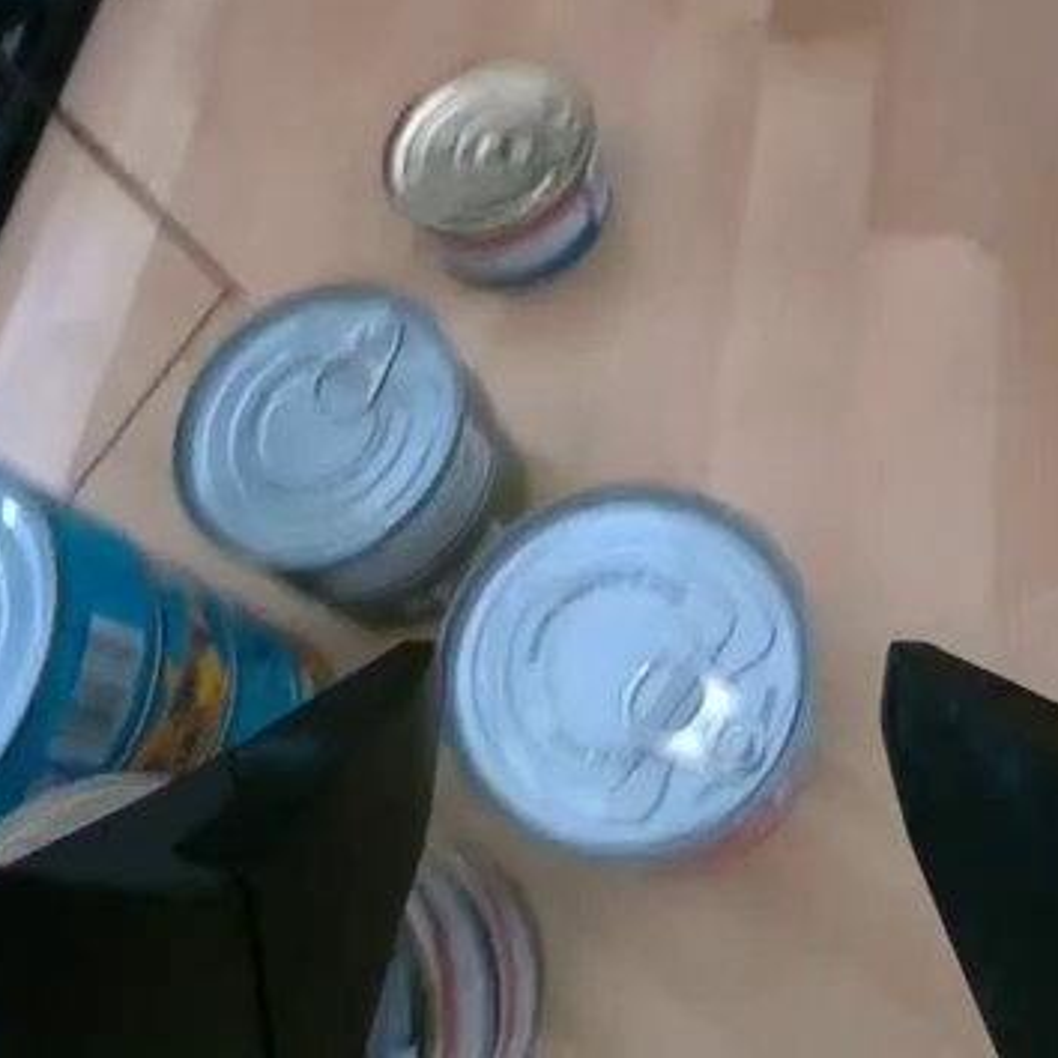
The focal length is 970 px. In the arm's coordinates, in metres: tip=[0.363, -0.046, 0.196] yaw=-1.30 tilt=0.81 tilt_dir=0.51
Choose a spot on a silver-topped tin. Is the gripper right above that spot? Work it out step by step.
Silver-topped tin: at (626, 679)
Spot straight below the gripper: (733, 821)
Offset right in the picture ~ -0.019 m
Offset up in the picture ~ 0.026 m
Picture right, in the arm's axes = (cos(yaw), sin(yaw)) = (cos(-1.30), sin(-1.30)) = (0.267, -0.964)
Picture up, in the arm's axes = (-sin(yaw), cos(yaw)) = (0.964, 0.267)
Move = offset right * picture right + offset up * picture up = -0.019 * (0.267, -0.964) + 0.026 * (0.964, 0.267) = (0.020, 0.025) m
Goal = tip + move = (0.363, -0.046) + (0.020, 0.025) = (0.383, -0.021) m
Length of the move = sqrt(0.020**2 + 0.025**2) = 0.032 m
Lined up (within 0.02 m)? 0.032 >= 0.02, so no
